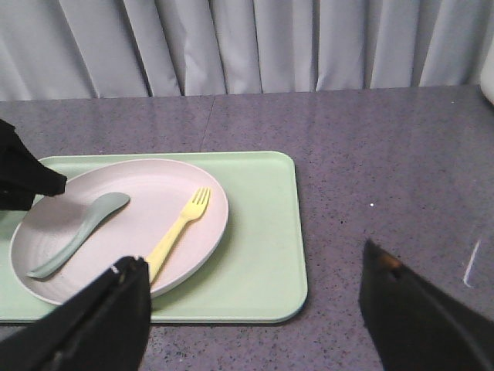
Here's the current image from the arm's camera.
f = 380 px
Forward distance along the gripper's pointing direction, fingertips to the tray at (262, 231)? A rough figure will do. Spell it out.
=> Twenty-eight centimetres
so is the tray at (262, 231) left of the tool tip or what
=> No
